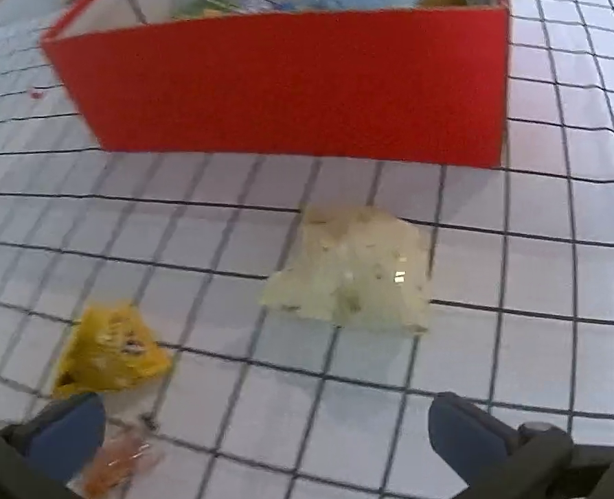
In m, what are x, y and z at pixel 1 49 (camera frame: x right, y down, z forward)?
(-0.406, -0.280, 0.565)

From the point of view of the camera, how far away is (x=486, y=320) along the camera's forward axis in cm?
23.0

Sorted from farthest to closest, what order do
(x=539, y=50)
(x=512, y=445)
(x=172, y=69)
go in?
1. (x=539, y=50)
2. (x=172, y=69)
3. (x=512, y=445)

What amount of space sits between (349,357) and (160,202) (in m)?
0.162

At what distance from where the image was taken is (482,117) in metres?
0.251

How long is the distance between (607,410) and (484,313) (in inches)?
2.99

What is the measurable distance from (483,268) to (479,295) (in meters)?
0.016

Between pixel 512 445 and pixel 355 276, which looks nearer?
pixel 512 445

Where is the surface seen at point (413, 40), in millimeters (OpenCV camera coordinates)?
(50, -96, 219)

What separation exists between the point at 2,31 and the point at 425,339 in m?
0.729

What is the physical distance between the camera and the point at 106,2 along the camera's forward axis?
32.4cm

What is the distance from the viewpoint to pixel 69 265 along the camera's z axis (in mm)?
299

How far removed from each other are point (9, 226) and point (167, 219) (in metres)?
0.138

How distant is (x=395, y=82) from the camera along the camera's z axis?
245mm

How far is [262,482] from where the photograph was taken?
20.3 cm

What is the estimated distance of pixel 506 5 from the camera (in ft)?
0.650

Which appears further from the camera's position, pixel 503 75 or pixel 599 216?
pixel 599 216

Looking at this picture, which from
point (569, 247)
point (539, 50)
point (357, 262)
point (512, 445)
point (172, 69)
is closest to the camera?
point (512, 445)

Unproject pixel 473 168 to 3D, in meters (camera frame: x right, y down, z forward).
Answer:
(0.098, -0.048, 0.287)

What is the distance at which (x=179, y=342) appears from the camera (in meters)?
0.253

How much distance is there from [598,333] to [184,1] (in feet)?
1.393

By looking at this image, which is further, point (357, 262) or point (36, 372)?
point (36, 372)

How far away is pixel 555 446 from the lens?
0.078 m
